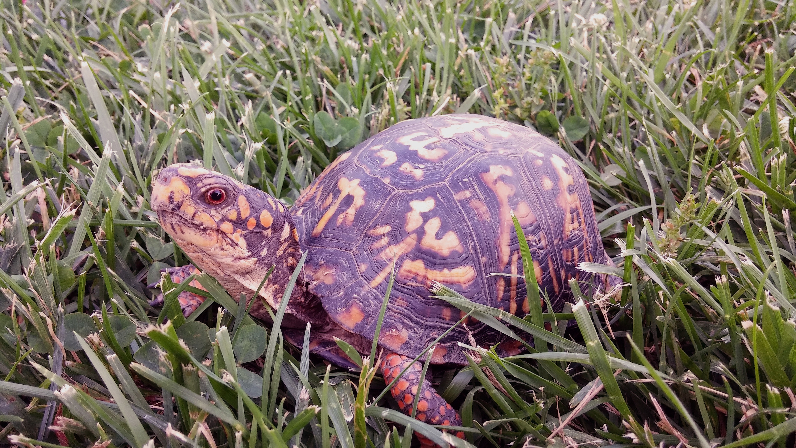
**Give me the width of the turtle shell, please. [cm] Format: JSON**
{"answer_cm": 10.7}

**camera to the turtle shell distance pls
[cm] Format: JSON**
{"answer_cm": 24.4}

